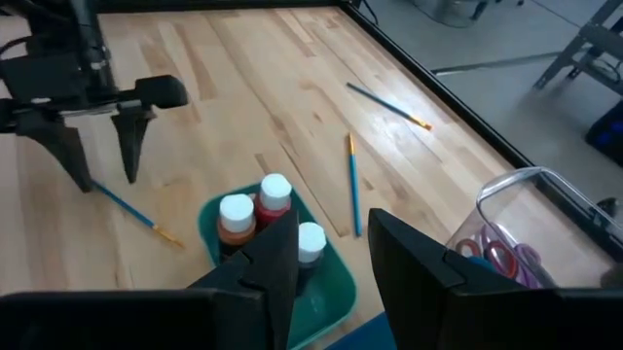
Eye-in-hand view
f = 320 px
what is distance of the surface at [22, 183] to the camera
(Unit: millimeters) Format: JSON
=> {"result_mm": 338}
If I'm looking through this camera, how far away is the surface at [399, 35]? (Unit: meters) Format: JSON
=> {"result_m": 2.747}
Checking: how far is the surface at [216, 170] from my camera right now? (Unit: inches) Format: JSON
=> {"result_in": 15.9}
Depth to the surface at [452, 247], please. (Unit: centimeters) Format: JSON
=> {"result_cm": 39.6}
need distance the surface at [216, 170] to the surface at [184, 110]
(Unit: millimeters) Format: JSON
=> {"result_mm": 123}
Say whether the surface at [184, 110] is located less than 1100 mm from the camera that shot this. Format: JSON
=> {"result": true}
